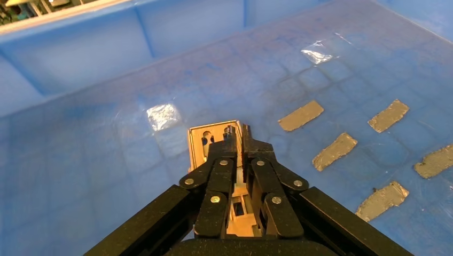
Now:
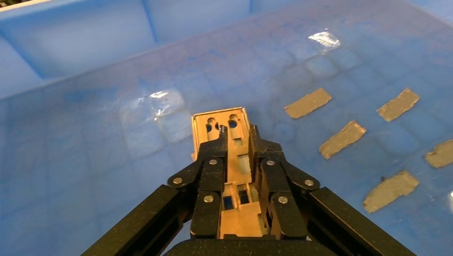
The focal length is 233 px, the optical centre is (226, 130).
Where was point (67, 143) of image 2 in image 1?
[67, 159]
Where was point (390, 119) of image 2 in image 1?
[381, 130]
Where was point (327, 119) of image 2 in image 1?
[320, 132]
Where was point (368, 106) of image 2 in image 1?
[360, 118]
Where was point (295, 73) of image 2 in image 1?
[288, 86]
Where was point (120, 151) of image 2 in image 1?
[119, 166]
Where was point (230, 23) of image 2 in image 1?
[225, 36]
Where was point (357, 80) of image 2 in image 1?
[348, 92]
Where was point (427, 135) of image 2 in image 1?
[417, 146]
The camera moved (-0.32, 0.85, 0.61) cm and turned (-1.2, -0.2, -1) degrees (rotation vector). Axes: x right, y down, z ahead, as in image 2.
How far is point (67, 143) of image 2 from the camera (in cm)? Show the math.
Same point in image 1: (67, 159)
Lens distortion: small
With the camera's turn undone = (67, 159) rotated by (1.2, 0.2, 1) degrees = (68, 151)
Disparity in y = 151 - 143 = 8 px, too small to triangulate
Depth by eye ~ 21.3 cm
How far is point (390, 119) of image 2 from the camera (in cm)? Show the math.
Same point in image 1: (381, 130)
Lens distortion: small
With the camera's turn undone = (381, 130) rotated by (1.2, 0.2, 1) degrees = (382, 128)
Disparity in y = 128 - 119 = 9 px, too small to triangulate
Depth by eye ~ 21.4 cm
